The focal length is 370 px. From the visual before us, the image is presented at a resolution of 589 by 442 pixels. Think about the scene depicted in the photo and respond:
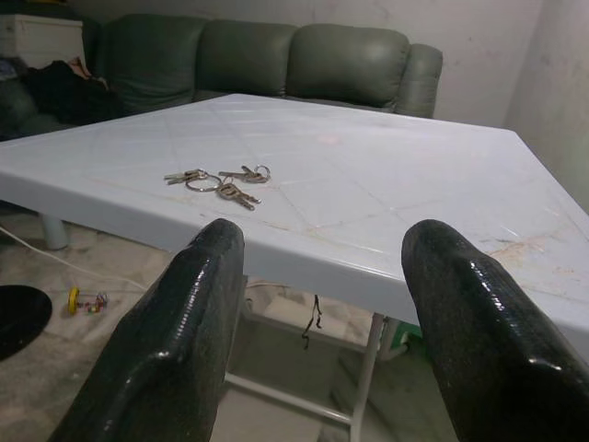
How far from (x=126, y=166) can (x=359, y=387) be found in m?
0.653

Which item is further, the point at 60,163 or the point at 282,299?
the point at 282,299

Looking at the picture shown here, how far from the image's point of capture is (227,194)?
0.403m

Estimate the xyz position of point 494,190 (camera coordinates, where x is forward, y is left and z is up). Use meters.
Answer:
(0.497, -0.268, 0.035)

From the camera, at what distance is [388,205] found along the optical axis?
1.362ft

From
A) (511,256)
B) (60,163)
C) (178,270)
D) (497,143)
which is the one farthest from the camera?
(497,143)

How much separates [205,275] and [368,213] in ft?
1.103

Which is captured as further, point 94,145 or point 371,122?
point 371,122

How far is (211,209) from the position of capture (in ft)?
1.211

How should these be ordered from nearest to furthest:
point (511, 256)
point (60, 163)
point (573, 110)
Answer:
1. point (511, 256)
2. point (60, 163)
3. point (573, 110)

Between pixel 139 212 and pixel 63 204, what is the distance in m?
0.096

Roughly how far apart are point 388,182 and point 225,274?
43.3 centimetres

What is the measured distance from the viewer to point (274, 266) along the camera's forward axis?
0.323m

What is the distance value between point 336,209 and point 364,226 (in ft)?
0.140

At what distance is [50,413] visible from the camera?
94.8cm

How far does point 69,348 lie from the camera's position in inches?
44.95

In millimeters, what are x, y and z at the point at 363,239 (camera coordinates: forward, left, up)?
(338, -63, -21)

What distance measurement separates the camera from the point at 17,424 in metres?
0.920

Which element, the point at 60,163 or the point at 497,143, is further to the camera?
the point at 497,143

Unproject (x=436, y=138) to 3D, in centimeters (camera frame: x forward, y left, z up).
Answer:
(76.7, -29.4, 15.9)

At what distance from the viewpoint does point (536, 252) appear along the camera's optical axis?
0.343 meters

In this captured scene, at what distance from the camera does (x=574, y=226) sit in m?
0.407

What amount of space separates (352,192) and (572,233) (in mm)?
232
